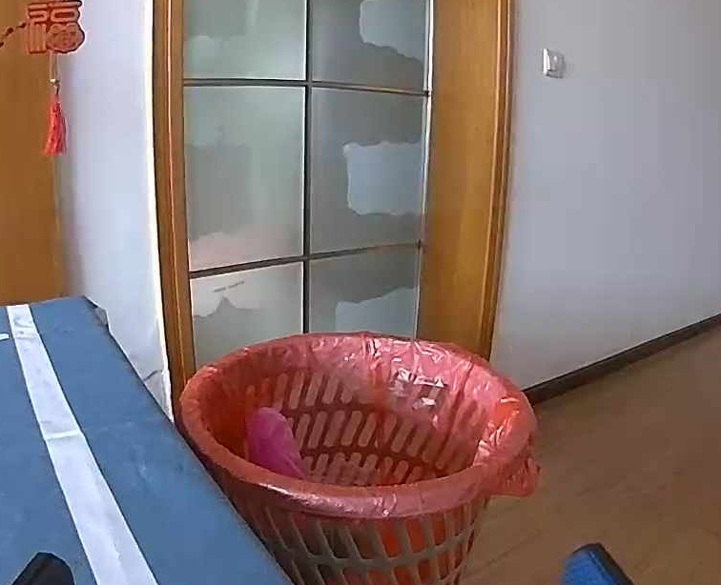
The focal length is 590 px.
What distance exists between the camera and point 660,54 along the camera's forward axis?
211.3cm

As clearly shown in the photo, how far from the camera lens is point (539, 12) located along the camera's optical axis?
5.396 ft

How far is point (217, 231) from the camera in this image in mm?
1528

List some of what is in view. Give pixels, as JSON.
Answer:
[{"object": "wood-framed glass door", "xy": [313, 130]}, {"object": "waste basket", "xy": [370, 473]}]

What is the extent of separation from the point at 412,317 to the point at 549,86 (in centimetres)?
91.2

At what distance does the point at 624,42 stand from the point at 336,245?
4.493 ft

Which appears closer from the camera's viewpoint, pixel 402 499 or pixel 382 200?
pixel 402 499

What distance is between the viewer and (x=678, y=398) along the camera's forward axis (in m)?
2.21

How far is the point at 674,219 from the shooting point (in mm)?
2454

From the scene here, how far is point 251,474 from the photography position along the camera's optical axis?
1.169ft

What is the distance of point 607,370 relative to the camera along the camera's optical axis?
2.38 meters

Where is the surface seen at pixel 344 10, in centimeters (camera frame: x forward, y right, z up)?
(157.3, -3.3, 82.6)

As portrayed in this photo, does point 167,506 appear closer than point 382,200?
Yes

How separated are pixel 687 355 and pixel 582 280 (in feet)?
3.59

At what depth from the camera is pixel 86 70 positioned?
0.97 m

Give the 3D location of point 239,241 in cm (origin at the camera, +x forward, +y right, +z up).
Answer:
(157.2, -32.3, 14.2)

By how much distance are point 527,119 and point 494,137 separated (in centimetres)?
17.4

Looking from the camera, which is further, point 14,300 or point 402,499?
point 14,300
